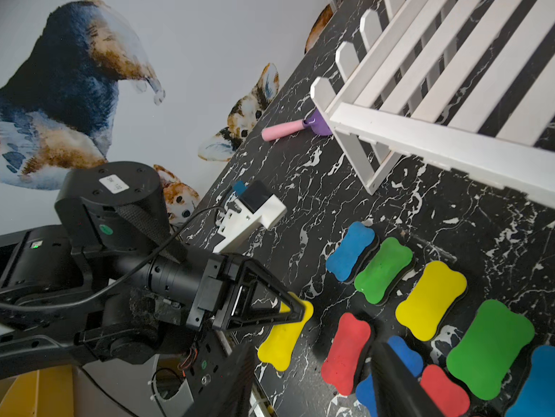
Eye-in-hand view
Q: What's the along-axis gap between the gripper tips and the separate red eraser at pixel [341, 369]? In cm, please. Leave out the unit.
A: 9.8
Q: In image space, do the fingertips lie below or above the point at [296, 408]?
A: above
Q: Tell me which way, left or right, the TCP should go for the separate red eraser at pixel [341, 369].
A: right
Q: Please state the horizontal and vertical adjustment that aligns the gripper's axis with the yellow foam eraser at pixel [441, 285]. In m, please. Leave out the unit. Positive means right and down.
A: [0.124, 0.072]
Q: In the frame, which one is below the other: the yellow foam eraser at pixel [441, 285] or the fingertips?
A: the fingertips
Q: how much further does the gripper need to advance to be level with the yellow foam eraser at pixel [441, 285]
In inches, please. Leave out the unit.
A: 4.8
